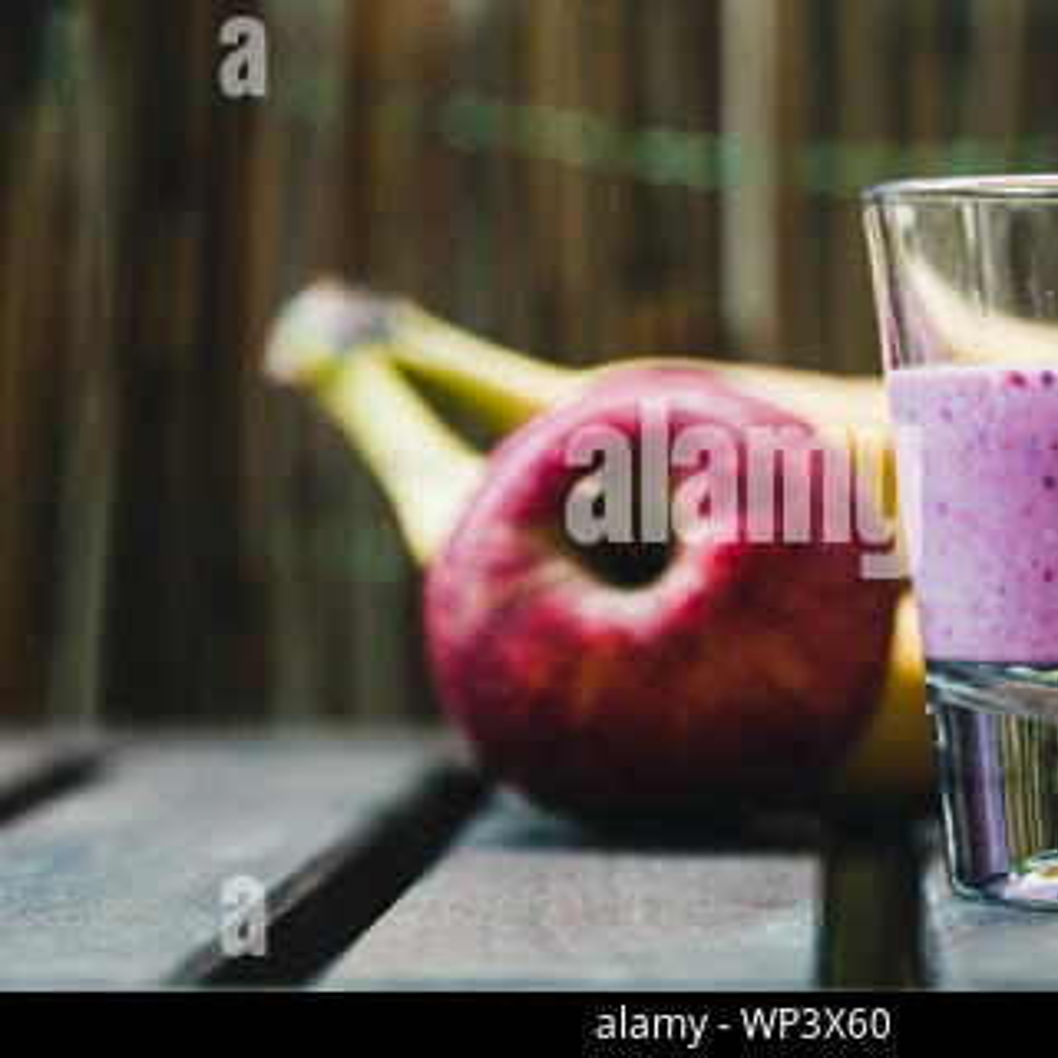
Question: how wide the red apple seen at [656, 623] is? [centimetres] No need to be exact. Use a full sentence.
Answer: The real-world width of the red apple seen at [656, 623] is close to 7 cm.

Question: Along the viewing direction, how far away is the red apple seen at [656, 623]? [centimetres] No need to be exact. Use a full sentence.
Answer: From the viewpoint of this photo, the red apple seen at [656, 623] is 57 cm away.

